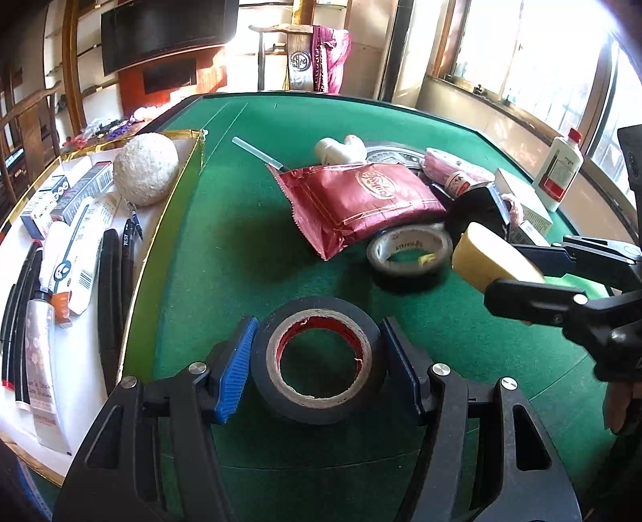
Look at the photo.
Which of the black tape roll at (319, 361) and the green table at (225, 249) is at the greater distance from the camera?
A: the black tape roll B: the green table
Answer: B: the green table
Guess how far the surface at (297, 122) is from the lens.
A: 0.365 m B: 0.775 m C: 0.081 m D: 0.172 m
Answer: A: 0.365 m
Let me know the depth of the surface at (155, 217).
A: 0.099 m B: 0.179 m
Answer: B: 0.179 m
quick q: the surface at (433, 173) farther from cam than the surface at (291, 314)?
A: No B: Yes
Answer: B: Yes
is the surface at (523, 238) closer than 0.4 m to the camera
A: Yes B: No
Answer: A: Yes
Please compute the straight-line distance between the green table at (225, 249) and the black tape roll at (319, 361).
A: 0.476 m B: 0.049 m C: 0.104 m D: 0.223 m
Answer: C: 0.104 m
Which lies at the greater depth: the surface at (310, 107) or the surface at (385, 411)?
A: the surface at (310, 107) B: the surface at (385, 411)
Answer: A: the surface at (310, 107)
